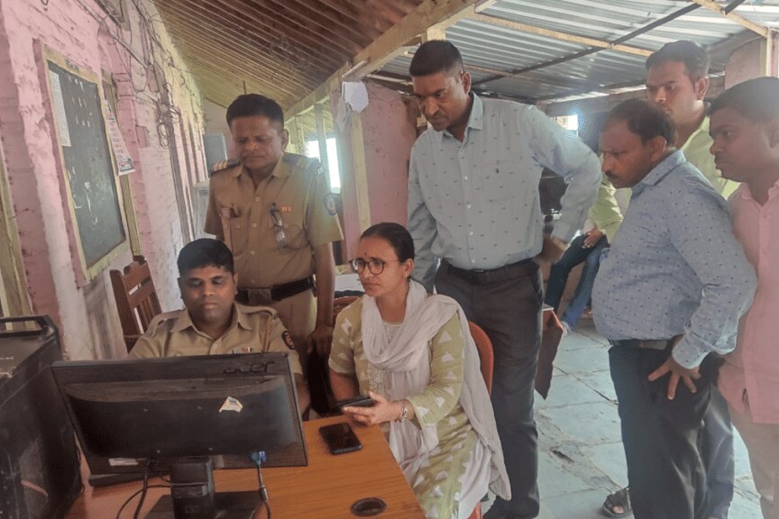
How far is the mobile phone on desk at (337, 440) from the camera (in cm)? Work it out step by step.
Endpoints: (323, 442), (356, 435)
Real size ≈ 8.7 cm
Size in pixels = √((356 − 323)² + (442 − 435)²) = 34 px
Focal length ≈ 570 px
Depth = focal length × real size / size in pixels = 570 × 8.7 / 34 = 145.9 cm
